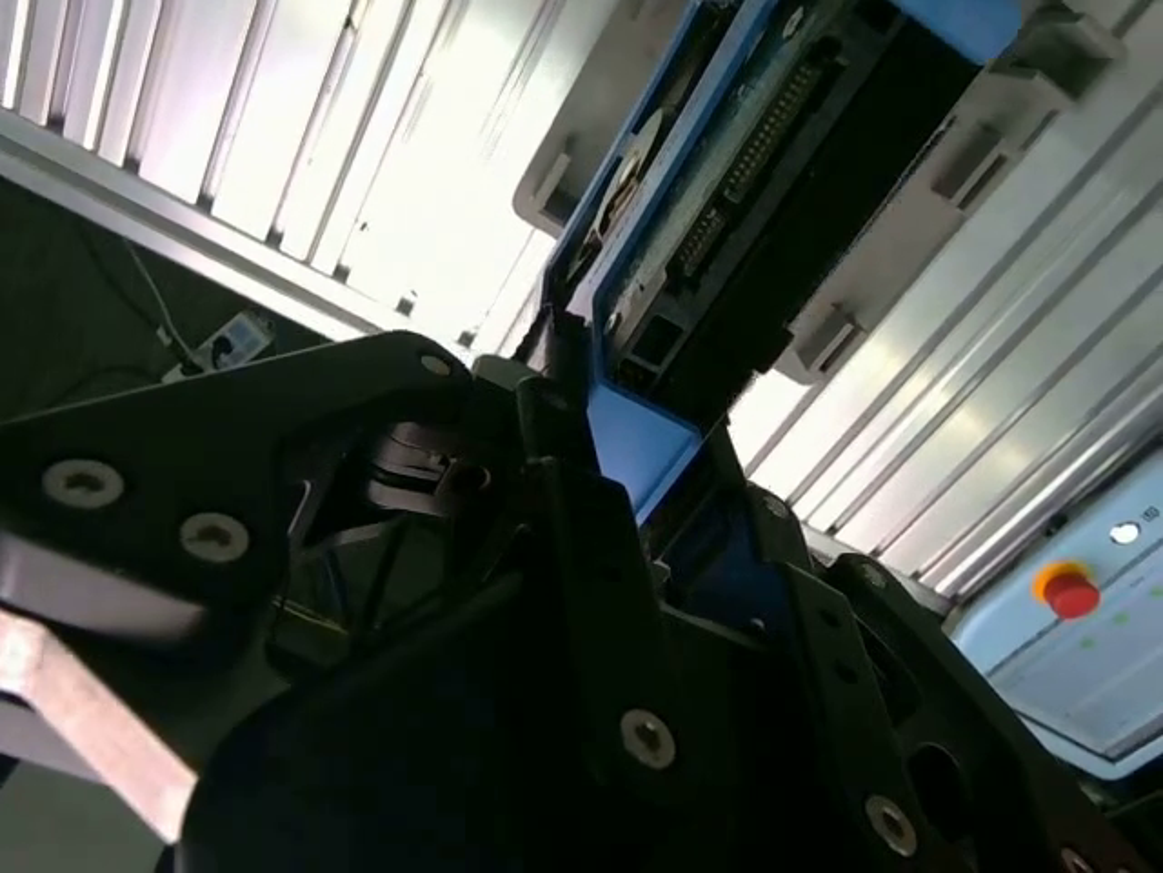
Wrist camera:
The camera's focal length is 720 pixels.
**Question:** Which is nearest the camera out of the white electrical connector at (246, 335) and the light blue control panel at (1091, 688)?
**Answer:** the light blue control panel

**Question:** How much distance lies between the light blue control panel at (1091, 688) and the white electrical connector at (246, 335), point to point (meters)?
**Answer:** about 1.306 m

